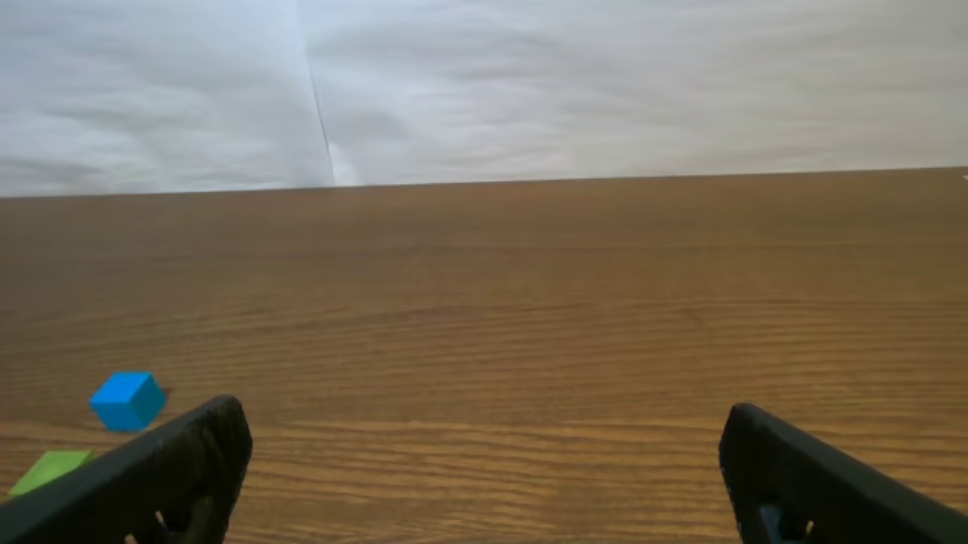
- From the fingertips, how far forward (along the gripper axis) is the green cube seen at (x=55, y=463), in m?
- 0.110 m
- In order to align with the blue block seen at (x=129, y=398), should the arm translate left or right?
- left
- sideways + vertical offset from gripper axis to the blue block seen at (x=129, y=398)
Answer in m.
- 0.226 m to the left, 0.141 m down
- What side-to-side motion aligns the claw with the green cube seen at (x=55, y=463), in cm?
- 23.4 cm to the left
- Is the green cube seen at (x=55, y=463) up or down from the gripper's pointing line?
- down
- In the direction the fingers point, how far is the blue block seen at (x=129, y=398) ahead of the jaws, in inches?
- 6.3 in
